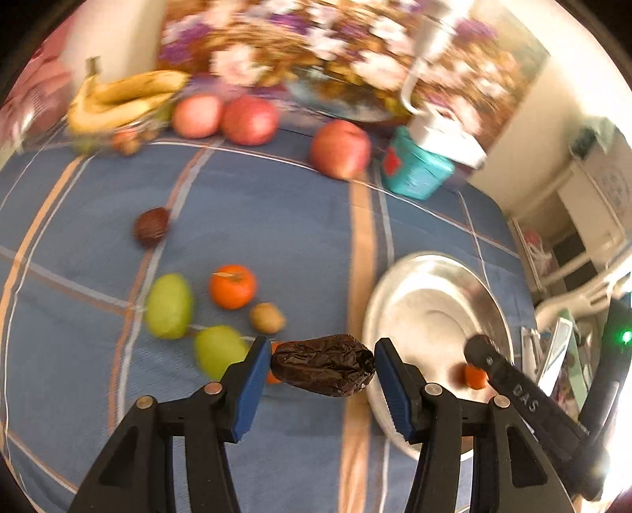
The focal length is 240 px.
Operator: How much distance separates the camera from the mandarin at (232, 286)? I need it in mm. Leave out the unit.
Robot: 172
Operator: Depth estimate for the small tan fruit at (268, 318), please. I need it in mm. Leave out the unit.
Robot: 179
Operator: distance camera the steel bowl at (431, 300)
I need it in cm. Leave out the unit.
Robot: 25.8
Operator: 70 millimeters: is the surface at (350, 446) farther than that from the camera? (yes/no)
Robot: yes
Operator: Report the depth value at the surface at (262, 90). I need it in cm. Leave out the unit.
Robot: 26.3
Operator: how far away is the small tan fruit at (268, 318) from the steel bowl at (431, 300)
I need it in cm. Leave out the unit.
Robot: 18.5
